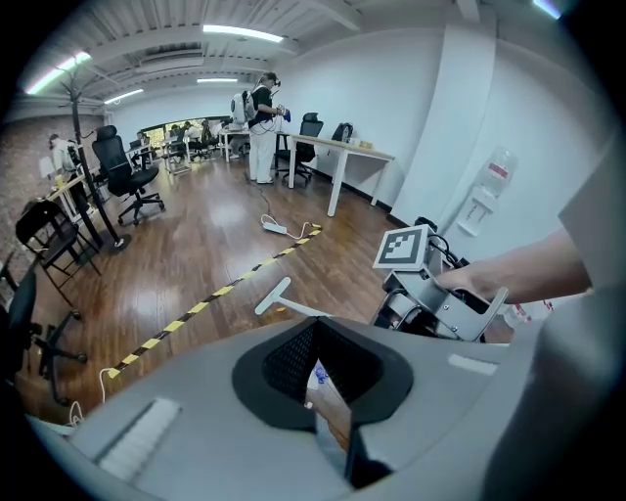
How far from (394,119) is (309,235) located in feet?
6.202

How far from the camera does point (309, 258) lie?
3.630ft

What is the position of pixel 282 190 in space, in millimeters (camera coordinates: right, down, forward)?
(-455, -801, 2018)

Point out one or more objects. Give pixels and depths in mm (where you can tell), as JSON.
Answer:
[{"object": "person", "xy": [261, 128], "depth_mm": 1681}, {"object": "dustpan handle", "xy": [274, 296]}]

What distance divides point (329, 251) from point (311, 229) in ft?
1.052

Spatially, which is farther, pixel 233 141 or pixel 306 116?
pixel 233 141

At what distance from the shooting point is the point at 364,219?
172.1 centimetres

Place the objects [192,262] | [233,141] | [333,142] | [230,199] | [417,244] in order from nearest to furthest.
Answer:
[417,244] → [192,262] → [333,142] → [230,199] → [233,141]

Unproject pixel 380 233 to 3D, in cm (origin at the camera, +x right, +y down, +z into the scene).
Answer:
(73.0, -14.1, 155.0)

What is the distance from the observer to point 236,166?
2.761 metres

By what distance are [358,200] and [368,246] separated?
1107 millimetres

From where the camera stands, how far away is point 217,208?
4.722ft

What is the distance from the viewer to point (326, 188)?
2.331 m

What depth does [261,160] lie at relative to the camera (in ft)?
6.369

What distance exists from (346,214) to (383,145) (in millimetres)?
1165

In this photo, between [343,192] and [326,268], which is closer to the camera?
[326,268]

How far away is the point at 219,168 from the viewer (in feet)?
8.481

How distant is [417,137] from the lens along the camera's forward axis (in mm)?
1322
